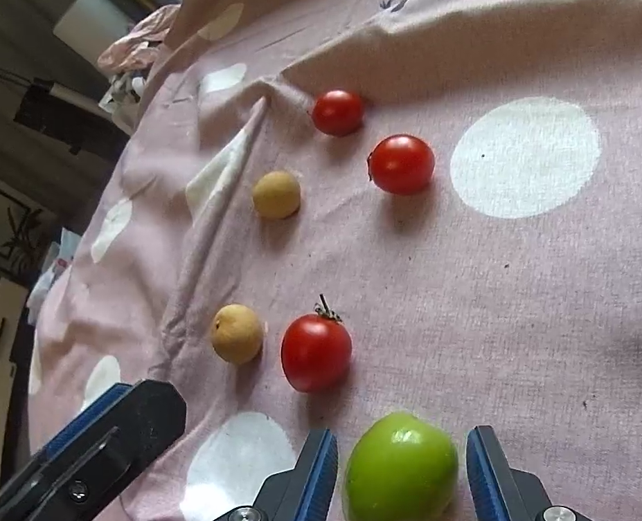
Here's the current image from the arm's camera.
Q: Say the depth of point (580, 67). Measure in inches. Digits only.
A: 6.4
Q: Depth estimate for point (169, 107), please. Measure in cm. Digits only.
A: 46.3
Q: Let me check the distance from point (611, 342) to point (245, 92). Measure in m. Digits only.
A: 0.260
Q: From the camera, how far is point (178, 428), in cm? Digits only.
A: 10.6
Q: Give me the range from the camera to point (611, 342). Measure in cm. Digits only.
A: 10.8
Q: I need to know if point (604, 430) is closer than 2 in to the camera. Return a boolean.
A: False
